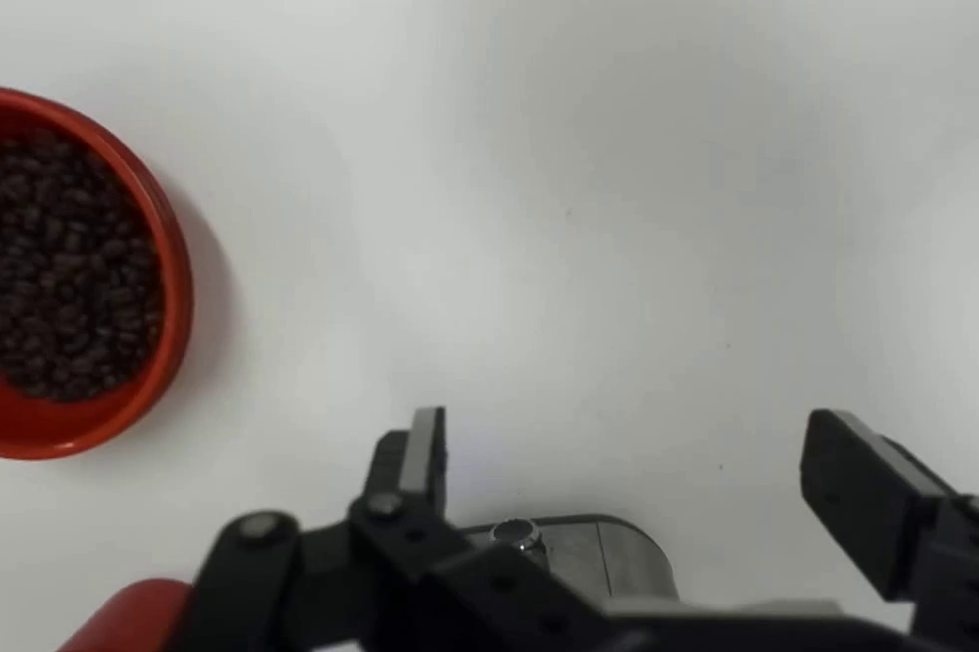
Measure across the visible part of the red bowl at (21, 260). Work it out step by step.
Actual size ~ 16.7 cm
Opposite edges: (21, 92), (21, 459)
Size in the image = 459 - 92 = 367 px
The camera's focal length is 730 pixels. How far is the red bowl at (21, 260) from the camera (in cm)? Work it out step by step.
Distance = focal length * actual size / size in the image = 730 * 16.7 / 367 = 33.2 cm
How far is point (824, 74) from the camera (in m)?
0.340
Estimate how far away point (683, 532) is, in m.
0.399
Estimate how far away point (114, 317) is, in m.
0.364
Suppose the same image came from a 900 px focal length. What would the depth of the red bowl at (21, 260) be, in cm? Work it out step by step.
Distance = focal length * actual size / size in the image = 900 * 16.7 / 367 = 41.0 cm
